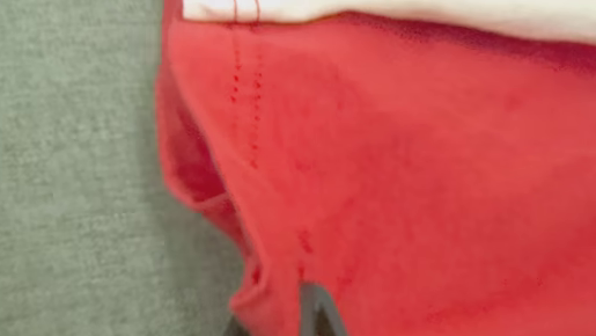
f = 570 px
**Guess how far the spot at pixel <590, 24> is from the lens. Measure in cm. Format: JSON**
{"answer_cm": 15.4}

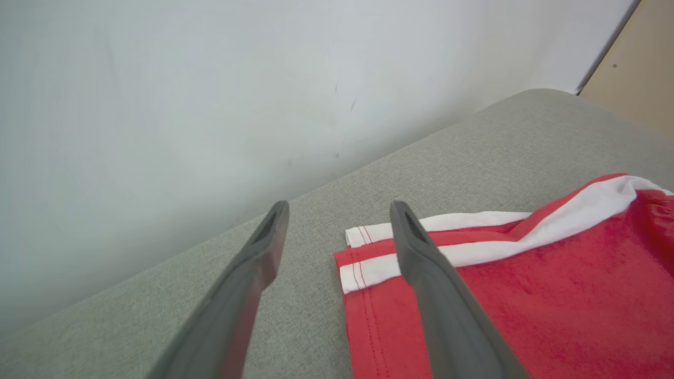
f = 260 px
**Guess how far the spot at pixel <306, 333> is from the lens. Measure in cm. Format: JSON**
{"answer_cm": 17.1}

